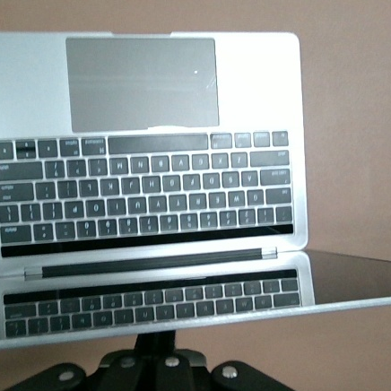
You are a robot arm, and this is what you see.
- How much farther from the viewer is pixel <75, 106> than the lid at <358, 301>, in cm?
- 13.7 cm more distance.
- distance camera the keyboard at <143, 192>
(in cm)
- The depth is 31.7 cm.
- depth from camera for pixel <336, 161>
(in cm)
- I'd estimate 35.8 cm.
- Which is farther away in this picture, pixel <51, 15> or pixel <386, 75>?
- Pixel <386, 75> is further.
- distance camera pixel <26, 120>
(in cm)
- It's about 29.8 cm away.
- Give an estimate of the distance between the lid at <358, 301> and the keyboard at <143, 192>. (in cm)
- Roughly 20.2 cm in a straight line.
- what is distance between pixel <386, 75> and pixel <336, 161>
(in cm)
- Close to 10.4 cm.
